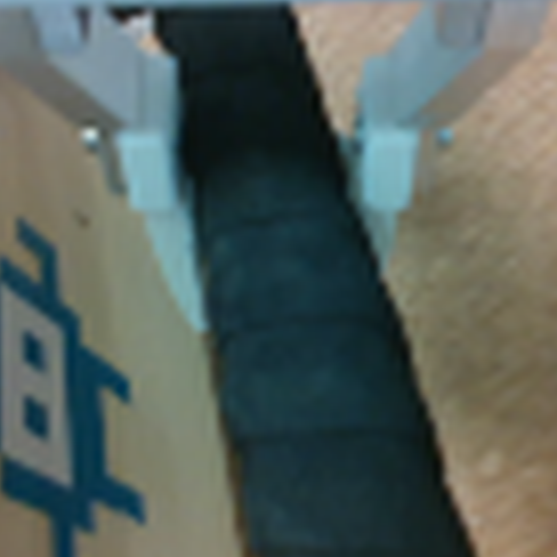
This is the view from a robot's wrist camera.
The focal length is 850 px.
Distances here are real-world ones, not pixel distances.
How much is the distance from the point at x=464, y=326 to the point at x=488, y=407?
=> 0.029 m
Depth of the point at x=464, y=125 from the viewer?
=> 0.320 m
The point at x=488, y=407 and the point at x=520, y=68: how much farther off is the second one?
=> 0.056 m
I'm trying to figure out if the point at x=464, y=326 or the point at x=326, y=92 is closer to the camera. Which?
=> the point at x=464, y=326
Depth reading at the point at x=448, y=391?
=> 0.274 m
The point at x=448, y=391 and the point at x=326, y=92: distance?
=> 0.143 m
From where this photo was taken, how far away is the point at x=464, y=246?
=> 0.297 m
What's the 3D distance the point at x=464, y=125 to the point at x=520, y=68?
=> 0.031 m
